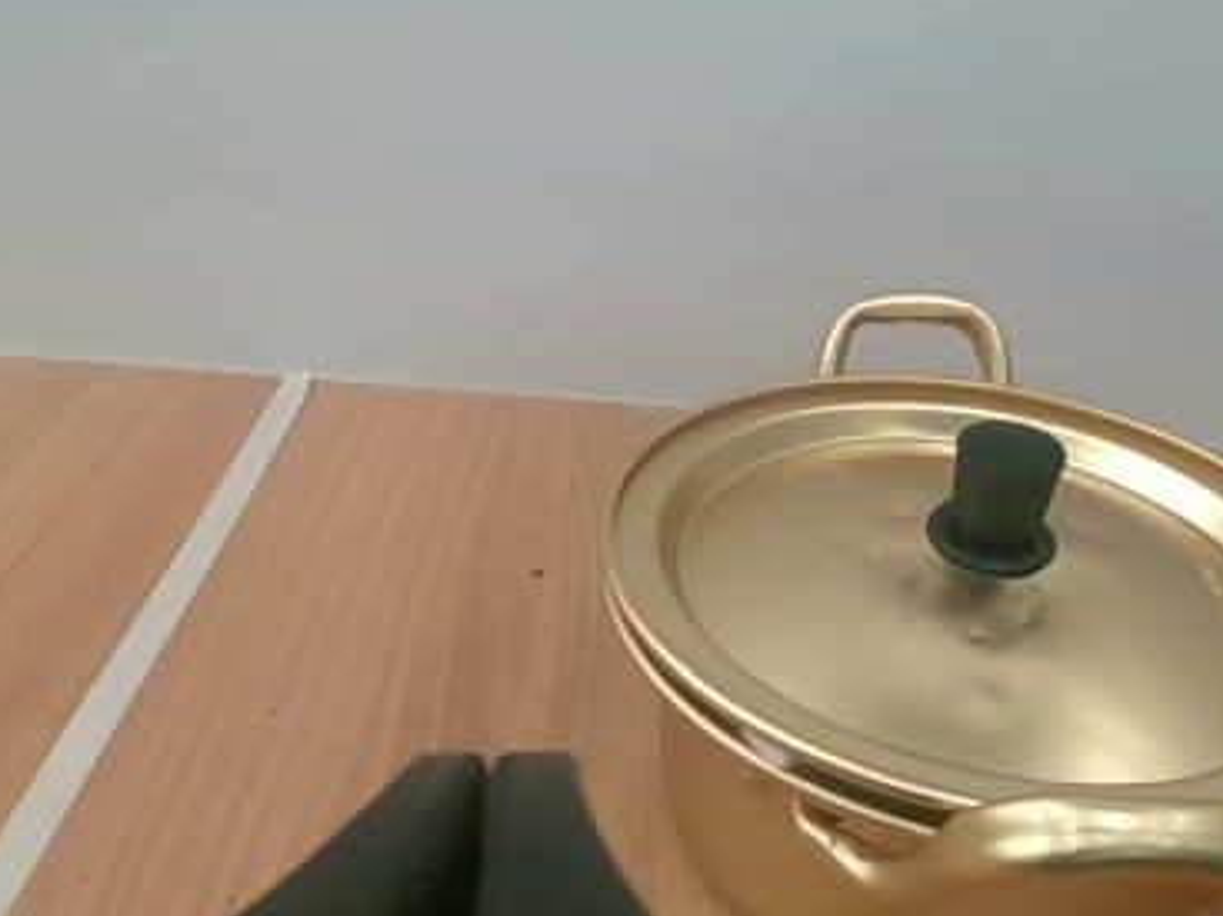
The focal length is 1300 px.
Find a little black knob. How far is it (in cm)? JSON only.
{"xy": [998, 494], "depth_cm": 27.3}
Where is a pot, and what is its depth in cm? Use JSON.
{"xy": [991, 834], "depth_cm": 20.9}
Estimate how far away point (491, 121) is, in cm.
44.9
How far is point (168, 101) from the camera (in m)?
0.451
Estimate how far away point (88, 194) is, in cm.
47.2
